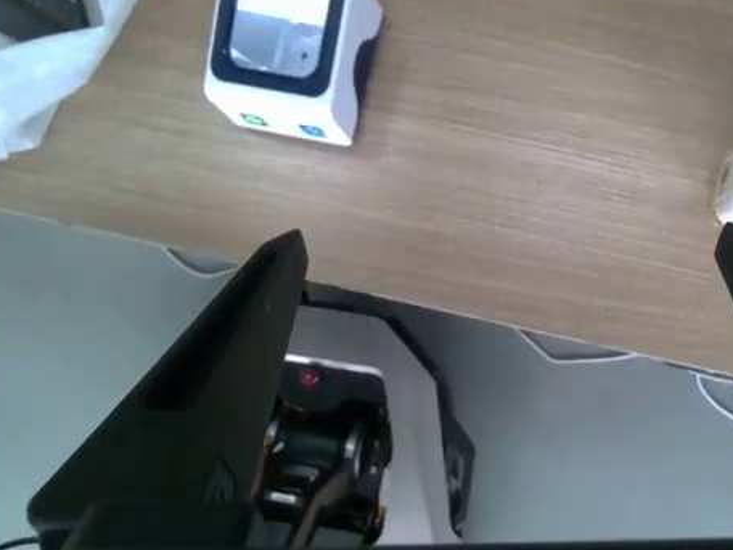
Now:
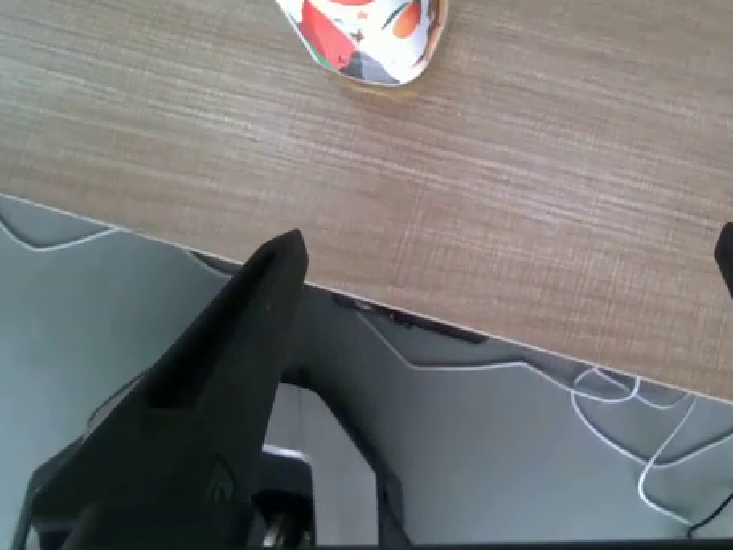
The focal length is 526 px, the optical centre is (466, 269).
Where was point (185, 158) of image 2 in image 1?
[617, 295]
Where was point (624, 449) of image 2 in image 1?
out of view
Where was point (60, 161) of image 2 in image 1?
[526, 301]
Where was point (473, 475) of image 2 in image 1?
[613, 451]
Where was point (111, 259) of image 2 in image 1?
hidden
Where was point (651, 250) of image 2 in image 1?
out of view
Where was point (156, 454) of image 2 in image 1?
on the gripper
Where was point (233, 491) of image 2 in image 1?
on the gripper
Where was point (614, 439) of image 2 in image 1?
out of view
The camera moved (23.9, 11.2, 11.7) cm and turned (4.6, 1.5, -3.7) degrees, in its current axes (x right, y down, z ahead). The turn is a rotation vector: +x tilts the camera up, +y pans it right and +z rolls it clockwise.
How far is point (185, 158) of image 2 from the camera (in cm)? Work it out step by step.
Same point in image 1: (617, 295)
Lens distortion: small
Corrected for the turn = (617, 295) rotated by (-4.6, -1.5, 3.7) degrees = (600, 347)
Parallax in x = 600 - 185 = 415 px
Pixels from centre = 600 - 466 = 134 px
Depth = (focal length × move right - pixels from centre × move ahead) / parallax = (526 × 23.9 - 134 × 11.7) / 415 = (12571.4 - 1567.8) / 415 = 11003.6 / 415 = 26.5 cm
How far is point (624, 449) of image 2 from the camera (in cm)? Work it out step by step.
Same point in image 1: out of view, so can't triangulate
Depth by eye ≈ 92.8 cm
